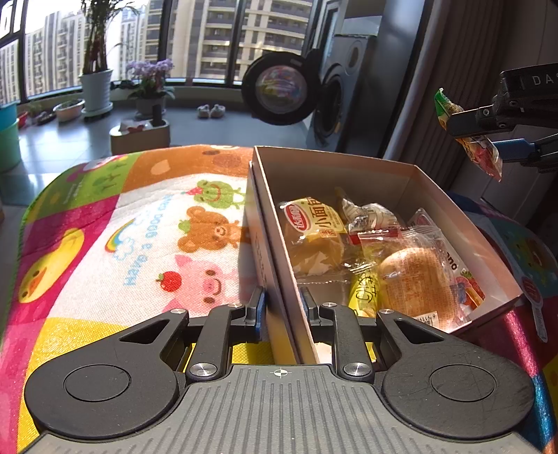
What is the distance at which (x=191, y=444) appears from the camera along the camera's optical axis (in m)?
0.035

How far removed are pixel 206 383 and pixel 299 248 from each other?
14.9 centimetres

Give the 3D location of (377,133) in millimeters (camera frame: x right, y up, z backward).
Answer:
(358, 359, -880)

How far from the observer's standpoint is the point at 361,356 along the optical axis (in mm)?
65

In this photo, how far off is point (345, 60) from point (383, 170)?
3.819 ft

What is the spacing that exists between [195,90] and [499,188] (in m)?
2.376

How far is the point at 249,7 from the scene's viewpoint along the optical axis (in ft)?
5.496

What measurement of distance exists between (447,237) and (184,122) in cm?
200.8

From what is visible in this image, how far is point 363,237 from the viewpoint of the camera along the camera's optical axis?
191mm

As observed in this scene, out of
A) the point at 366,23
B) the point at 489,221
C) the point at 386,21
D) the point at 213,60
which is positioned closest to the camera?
the point at 489,221

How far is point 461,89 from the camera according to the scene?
59.0 centimetres

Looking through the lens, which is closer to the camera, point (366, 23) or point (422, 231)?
point (422, 231)

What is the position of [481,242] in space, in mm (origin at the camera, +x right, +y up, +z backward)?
(182, -11, -186)

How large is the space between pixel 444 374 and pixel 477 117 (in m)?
0.147

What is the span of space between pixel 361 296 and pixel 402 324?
0.326ft

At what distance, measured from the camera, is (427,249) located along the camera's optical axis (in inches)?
6.99

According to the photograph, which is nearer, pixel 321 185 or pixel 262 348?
pixel 262 348

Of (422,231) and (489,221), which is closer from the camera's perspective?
(422,231)

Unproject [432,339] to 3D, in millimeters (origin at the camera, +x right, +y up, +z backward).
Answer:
(49, -36, -69)

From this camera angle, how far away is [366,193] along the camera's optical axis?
27.8 cm

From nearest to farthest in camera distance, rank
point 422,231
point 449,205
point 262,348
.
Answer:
point 262,348
point 422,231
point 449,205

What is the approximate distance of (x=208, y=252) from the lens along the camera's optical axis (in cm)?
20.7

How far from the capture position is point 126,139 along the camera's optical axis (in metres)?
0.771
